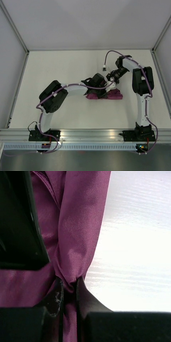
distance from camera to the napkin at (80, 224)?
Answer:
around 13.8 centimetres
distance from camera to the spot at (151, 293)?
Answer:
around 17.8 centimetres
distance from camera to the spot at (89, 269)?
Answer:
around 16.6 centimetres
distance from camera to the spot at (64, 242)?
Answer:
around 13.9 centimetres
